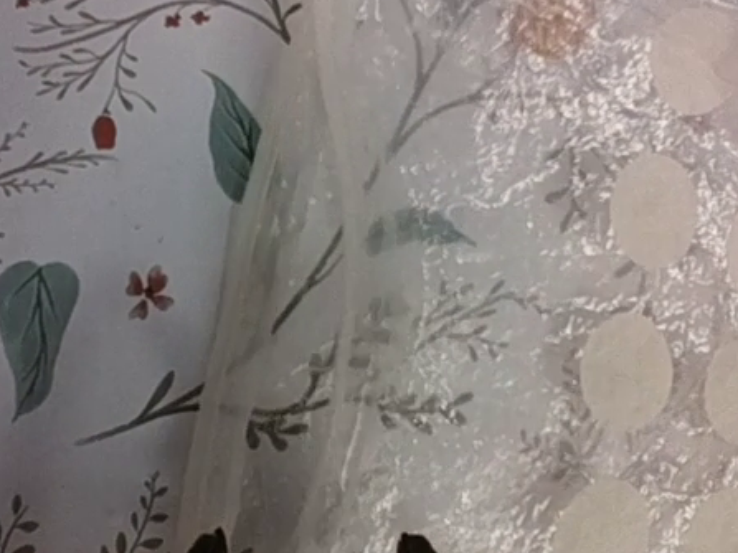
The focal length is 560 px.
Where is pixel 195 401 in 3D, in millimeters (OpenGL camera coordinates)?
(-36, -26, -112)

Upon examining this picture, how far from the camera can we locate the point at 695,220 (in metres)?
0.160

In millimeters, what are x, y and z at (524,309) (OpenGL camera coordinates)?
(39, -8, -137)

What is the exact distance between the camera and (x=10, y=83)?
0.351 feet

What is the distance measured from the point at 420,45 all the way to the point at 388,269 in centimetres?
6.0

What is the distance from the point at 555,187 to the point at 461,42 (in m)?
0.046

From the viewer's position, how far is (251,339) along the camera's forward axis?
117 millimetres

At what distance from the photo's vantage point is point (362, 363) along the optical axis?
124 millimetres

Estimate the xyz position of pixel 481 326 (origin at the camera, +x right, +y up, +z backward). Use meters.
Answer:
(0.027, -0.012, -0.133)

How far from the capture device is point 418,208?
5.20 inches

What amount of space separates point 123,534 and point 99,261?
5.9cm

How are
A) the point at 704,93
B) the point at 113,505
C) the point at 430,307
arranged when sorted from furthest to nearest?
the point at 704,93 > the point at 430,307 > the point at 113,505

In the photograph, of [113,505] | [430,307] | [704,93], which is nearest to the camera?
[113,505]

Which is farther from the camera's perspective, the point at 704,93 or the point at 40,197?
the point at 704,93

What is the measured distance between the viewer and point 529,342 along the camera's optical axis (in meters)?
0.137

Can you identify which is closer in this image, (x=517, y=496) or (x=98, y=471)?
(x=98, y=471)

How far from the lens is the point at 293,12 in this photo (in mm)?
130

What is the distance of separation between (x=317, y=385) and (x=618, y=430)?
86 millimetres

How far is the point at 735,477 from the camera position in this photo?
0.513 ft

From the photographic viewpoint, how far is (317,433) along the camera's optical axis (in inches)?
4.68

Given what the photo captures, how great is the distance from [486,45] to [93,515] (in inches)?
6.01
